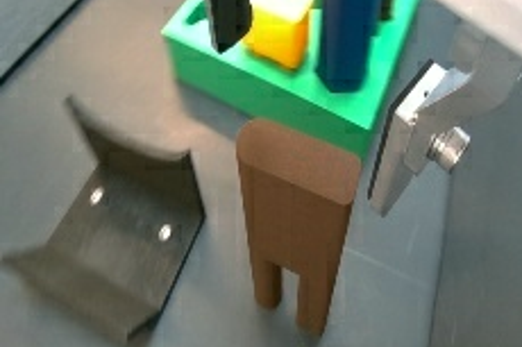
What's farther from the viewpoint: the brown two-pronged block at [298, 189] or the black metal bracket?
the black metal bracket
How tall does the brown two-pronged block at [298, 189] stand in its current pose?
15.1 cm
